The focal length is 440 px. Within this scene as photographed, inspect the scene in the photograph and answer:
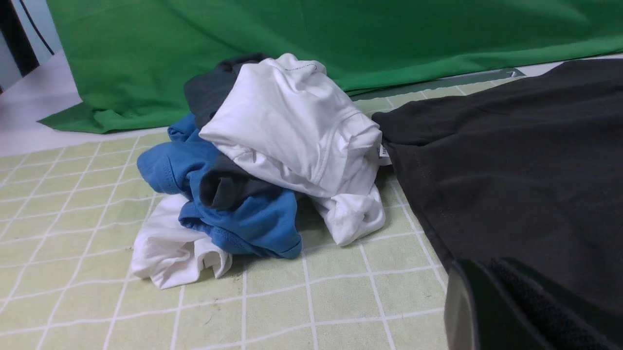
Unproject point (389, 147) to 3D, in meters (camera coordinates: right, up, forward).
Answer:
(0.078, 0.033, 0.446)

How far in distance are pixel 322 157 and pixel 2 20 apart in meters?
0.848

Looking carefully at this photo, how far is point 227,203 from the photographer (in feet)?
1.079

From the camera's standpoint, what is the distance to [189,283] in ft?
1.117

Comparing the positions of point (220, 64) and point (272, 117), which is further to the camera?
point (220, 64)

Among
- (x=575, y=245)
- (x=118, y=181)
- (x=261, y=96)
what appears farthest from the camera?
(x=118, y=181)

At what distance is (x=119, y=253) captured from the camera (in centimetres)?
38.1

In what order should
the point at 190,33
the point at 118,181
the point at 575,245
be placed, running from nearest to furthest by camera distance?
the point at 575,245, the point at 118,181, the point at 190,33

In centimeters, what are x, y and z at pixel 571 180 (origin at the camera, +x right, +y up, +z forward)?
(23.0, 0.0, 39.3)

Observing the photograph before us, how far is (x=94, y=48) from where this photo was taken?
597mm

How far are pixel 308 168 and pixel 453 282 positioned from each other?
0.253 meters

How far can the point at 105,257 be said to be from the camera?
1.238ft

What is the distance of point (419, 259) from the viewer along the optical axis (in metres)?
0.336

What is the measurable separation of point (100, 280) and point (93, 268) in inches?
0.76

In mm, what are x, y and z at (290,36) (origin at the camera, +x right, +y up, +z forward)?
(-31, 200, 609)

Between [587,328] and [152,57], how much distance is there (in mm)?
621

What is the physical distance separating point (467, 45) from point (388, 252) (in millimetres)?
420

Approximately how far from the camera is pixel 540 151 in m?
0.424

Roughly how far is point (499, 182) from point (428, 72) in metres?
0.293

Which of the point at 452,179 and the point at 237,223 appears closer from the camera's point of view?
the point at 237,223

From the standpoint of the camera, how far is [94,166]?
523mm

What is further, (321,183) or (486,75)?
(486,75)

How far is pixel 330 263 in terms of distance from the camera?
342 mm
